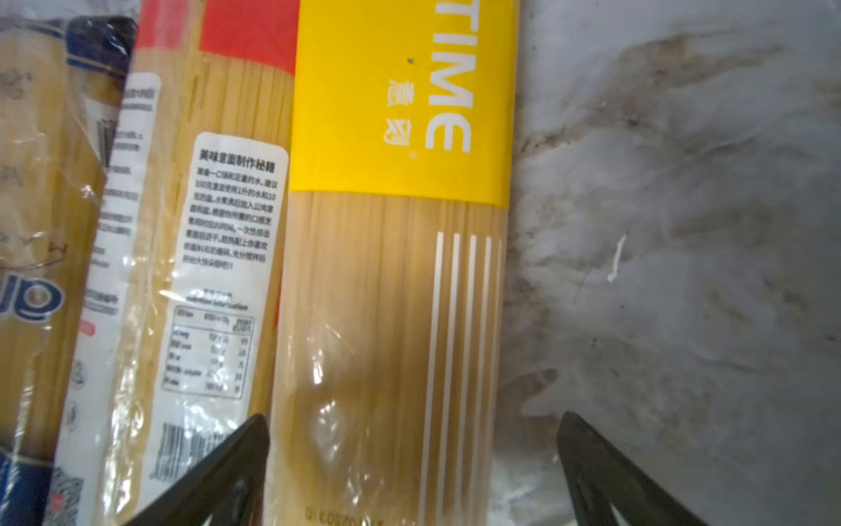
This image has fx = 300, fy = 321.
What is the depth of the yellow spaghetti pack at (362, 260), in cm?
10.4
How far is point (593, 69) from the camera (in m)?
0.124
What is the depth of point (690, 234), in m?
0.115
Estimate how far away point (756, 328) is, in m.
0.111
